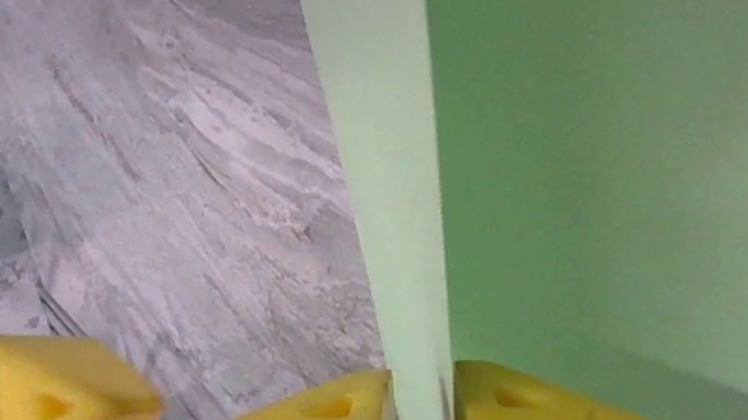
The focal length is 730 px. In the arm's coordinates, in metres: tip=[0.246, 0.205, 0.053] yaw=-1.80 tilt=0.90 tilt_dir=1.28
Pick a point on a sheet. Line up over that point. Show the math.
Sheet: at (565, 47)
Going straight down, the gripper lands at: (576, 308)
Gap right in the image ≈ -0.005 m
Gap up in the image ≈ 0.040 m
Image right, in the arm's axes = (cos(yaw), sin(yaw)) = (cos(-1.80), sin(-1.80)) = (-0.227, -0.974)
Image up, in the arm's axes = (-sin(yaw), cos(yaw)) = (0.974, -0.227)
Move = gap right × image right + gap up × image up = -0.005 × (-0.227, -0.974) + 0.040 × (0.974, -0.227) = (0.040, -0.004) m
Target = tip + move = (0.246, 0.205) + (0.040, -0.004) = (0.286, 0.201) m
Length of the move = √(0.040² + (-0.004)²) = 0.040 m
Lined up before the move (within 0.02 m)? 0.040 ≥ 0.02, so no
